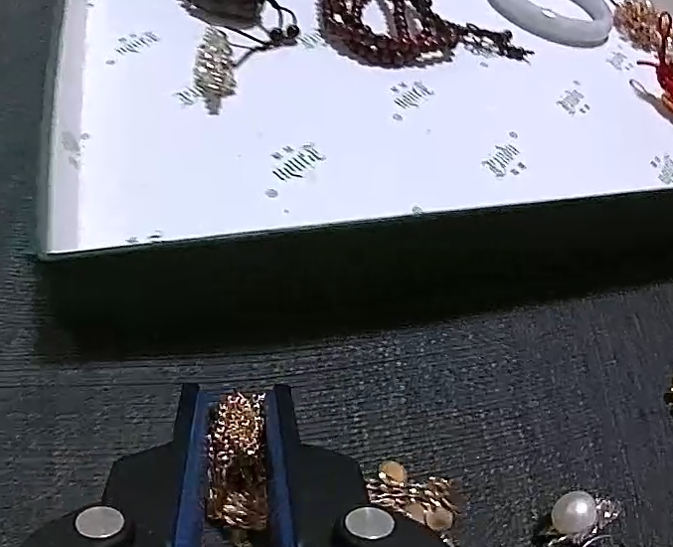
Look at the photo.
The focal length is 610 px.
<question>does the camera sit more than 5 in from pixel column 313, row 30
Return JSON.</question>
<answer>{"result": true}</answer>
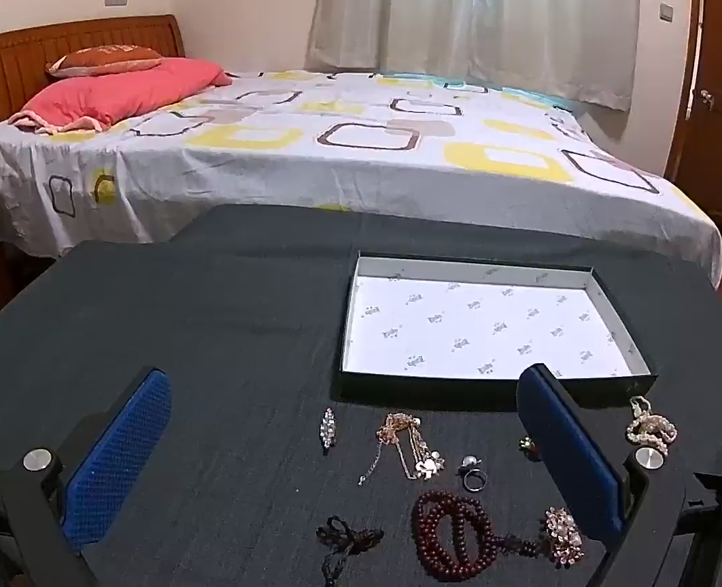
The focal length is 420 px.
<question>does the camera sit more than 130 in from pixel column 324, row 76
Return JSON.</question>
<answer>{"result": false}</answer>
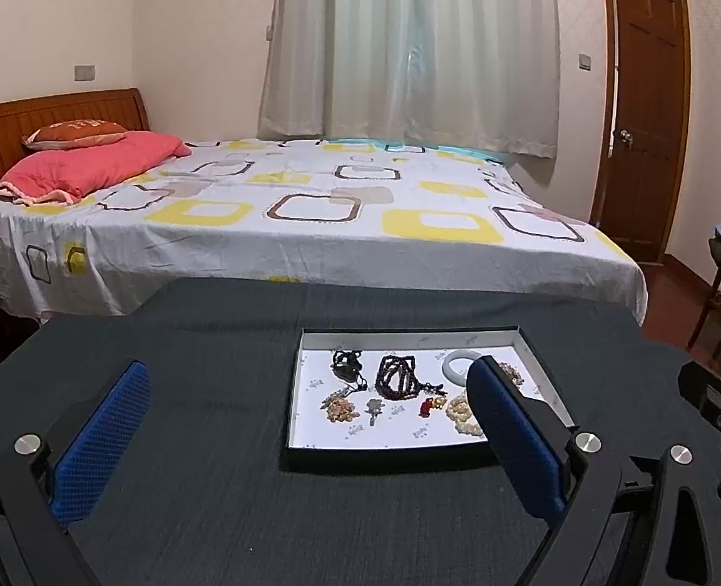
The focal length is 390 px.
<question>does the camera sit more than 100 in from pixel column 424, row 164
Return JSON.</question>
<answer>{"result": false}</answer>
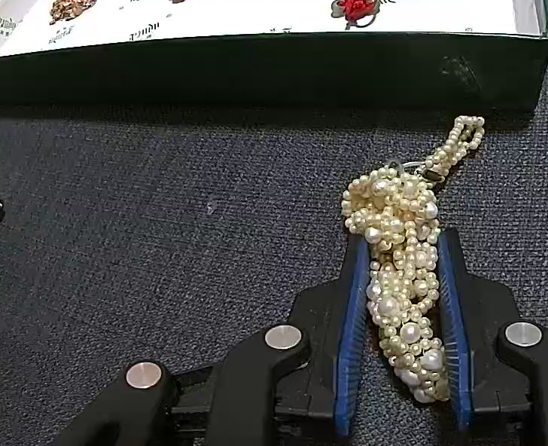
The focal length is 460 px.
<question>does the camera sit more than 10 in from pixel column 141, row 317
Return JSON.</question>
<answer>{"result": false}</answer>
